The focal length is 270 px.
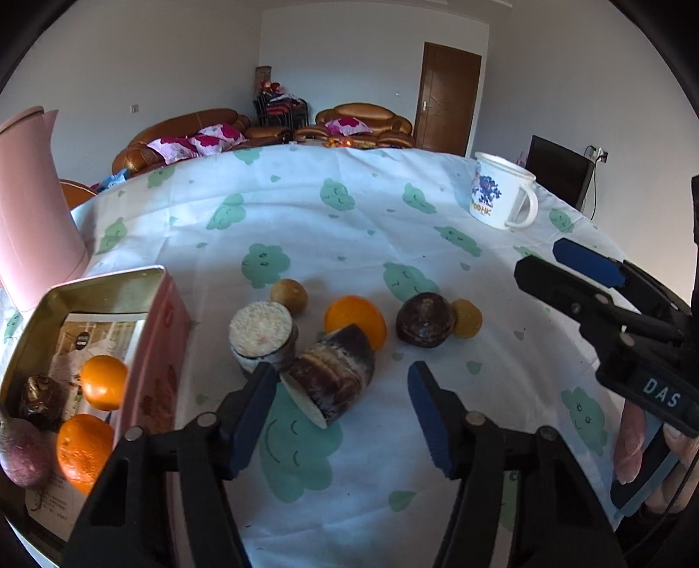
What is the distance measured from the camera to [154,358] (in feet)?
0.380

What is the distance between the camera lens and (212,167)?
0.307 metres

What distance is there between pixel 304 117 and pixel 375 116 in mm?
1129

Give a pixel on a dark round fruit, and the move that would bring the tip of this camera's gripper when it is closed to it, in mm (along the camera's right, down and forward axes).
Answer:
[425,320], offset (53, -21, 34)

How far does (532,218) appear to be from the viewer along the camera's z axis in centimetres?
28.7

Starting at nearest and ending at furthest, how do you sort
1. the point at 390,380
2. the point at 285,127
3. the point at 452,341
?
the point at 390,380 < the point at 452,341 < the point at 285,127

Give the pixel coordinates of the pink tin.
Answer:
[109, 279]

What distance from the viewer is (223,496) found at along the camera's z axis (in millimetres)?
46

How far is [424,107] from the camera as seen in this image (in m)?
3.161

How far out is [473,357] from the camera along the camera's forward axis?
16.9 cm

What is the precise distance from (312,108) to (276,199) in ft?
13.955

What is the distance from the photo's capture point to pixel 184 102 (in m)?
2.056

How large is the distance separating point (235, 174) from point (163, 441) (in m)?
0.343

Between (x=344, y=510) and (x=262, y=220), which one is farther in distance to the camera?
(x=262, y=220)

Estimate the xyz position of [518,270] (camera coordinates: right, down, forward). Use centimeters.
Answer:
(8.7, -1.4, 11.1)

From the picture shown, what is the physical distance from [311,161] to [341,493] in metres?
0.377

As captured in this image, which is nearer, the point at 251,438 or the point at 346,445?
the point at 251,438

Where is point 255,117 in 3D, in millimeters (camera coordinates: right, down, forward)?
(-1366, -2848, 3339)

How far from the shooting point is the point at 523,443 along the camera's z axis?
2.40 inches
